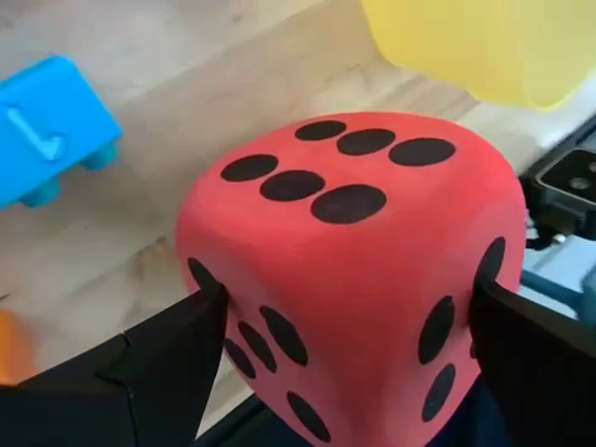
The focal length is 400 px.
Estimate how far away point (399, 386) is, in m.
0.09
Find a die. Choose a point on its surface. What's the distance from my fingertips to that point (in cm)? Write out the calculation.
Where the fingertips would meet: at (346, 298), depth ≈ 11.0 cm
Die: at (356, 248), depth ≈ 8.0 cm
Ahead = object depth - fingertip depth = 8.0 - 11.0 = -3.0 cm
Right of the fingertips ≈ -0.1 cm
Down from the fingertips ≈ -1.5 cm
Distance = √(ahead² + right² + down²) = √((-3.0)² + (-0.1)² + (-1.5)²) = 3.4 cm
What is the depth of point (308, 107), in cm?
15.1
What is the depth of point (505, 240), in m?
0.10
